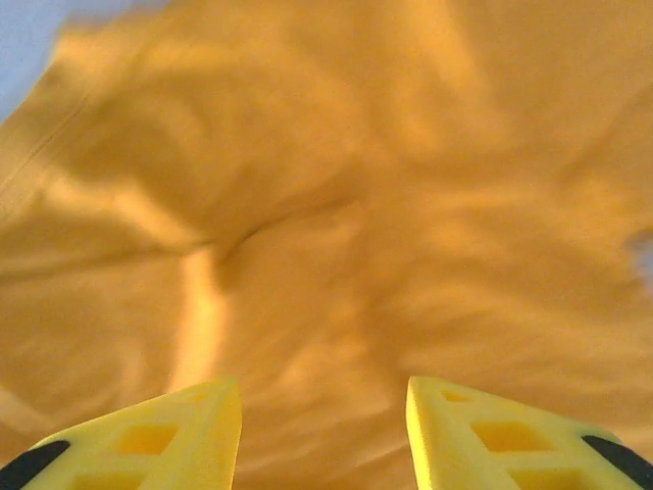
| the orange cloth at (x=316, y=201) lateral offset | 2mm left. |
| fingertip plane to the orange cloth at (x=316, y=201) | 114mm. |
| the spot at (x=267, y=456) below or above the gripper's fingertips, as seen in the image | Below. |
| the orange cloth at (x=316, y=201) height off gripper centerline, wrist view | 7mm up. |
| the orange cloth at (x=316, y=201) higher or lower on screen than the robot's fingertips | Higher. |
